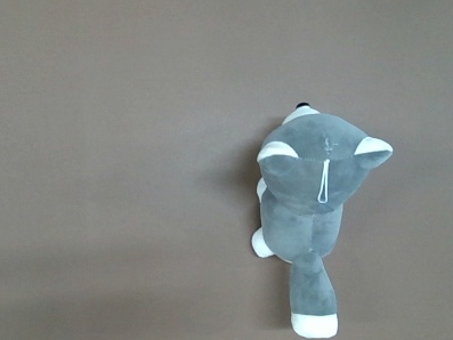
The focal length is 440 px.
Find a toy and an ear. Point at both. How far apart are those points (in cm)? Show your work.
Toy: pixel (316, 158), depth ≈ 45.3 cm
Ear: pixel (371, 152), depth ≈ 45.2 cm
Offset across the image ≈ 5.6 cm
Depth offset = 45.3 - 45.2 = 0.1 cm
Total distance = sqrt(offset across the image^2 + depth offset^2) = sqrt(5.6^2 + 0.1^2) = 5.6 cm
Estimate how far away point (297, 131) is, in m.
0.463
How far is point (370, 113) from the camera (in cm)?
61.3
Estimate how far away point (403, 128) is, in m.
0.614
